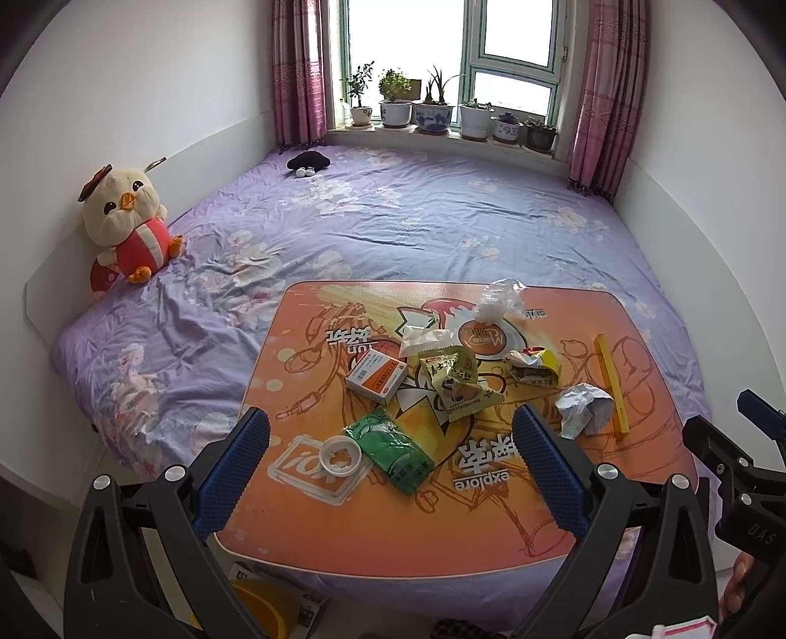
Sliding the yellow wrapper straight sideways out of the frame, which way is the shorter trip, left or right? Format: JSON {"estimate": "right"}
If a vertical crop line were drawn between the yellow wrapper and the green packet near <390, 451>, which side, right or left, should you keep to retain the yellow wrapper? Format: JSON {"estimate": "right"}
